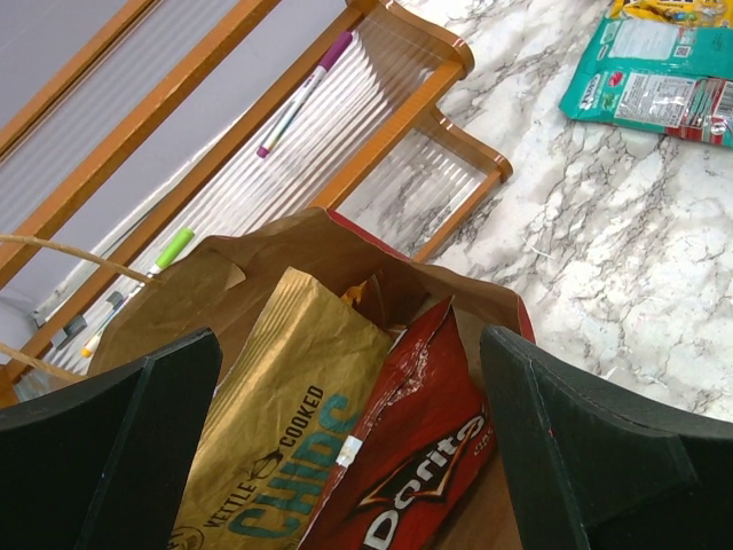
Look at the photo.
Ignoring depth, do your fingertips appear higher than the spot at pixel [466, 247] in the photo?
no
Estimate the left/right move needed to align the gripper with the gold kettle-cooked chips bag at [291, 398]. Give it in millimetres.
37 millimetres left
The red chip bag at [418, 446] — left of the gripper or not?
no
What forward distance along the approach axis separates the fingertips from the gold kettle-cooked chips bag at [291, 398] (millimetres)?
31 millimetres
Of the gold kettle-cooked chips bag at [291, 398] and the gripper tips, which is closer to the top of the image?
the gripper tips
